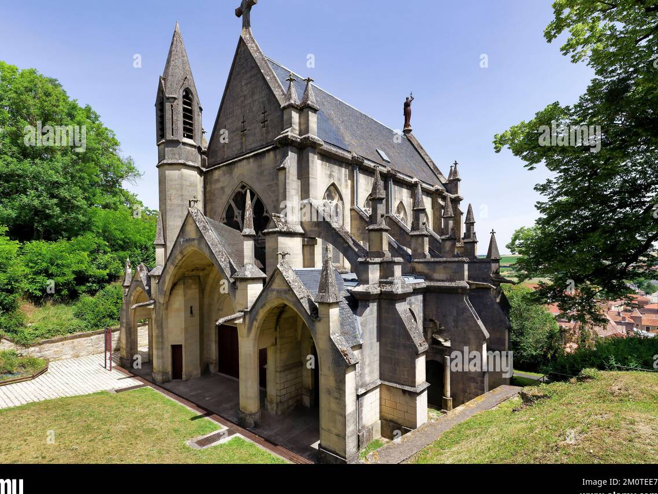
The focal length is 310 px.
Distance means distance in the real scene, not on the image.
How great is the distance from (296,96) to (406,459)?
1442cm

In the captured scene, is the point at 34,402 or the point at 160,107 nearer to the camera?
the point at 34,402

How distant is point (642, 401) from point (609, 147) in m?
8.85

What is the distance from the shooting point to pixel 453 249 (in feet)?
54.6

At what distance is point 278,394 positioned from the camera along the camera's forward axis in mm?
13147

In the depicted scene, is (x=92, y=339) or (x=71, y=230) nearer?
(x=92, y=339)

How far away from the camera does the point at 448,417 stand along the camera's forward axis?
1091 centimetres

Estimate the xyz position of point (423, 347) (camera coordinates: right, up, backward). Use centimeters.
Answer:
(332, -356, -1126)

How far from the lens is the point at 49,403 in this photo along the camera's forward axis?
13.1 metres

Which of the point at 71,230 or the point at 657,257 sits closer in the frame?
the point at 657,257

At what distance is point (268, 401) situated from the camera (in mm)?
13483

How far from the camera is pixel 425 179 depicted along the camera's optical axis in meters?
27.3

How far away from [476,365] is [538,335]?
11.8 metres

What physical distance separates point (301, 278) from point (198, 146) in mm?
11406

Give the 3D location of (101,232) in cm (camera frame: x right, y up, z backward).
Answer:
(-2086, 137, -2684)

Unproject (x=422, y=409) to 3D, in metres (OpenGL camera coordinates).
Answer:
(3.25, -5.72, -11.29)

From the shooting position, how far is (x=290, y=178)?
46.0 feet

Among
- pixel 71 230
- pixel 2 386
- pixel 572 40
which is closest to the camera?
pixel 572 40

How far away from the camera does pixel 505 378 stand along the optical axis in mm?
15929

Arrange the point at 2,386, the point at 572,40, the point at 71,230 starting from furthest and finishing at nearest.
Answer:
the point at 71,230, the point at 2,386, the point at 572,40

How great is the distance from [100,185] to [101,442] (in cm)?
3045

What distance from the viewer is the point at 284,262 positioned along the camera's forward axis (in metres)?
11.0

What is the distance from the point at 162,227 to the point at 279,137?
8582 millimetres
